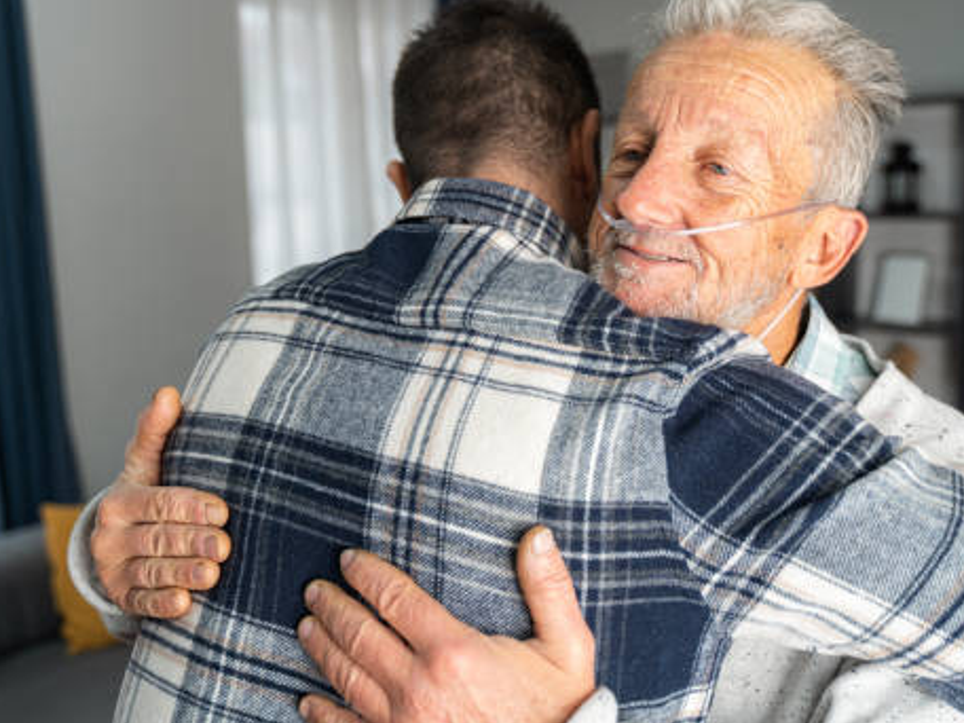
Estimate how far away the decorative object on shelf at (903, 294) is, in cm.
453.1
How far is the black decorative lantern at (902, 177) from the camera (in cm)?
445.7
